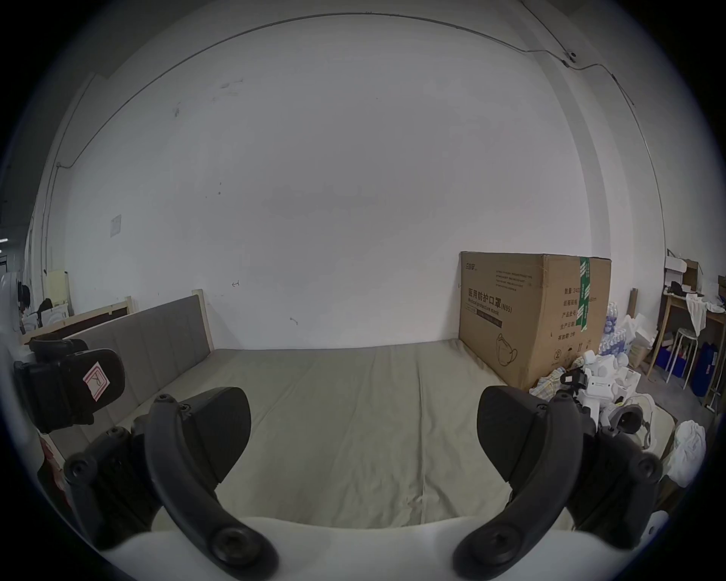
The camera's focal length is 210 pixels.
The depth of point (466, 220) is 1.054 m.
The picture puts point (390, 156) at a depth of 0.987 m.
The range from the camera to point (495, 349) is 0.770 m.
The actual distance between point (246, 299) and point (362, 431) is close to 0.930 m.
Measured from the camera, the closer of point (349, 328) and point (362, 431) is point (362, 431).
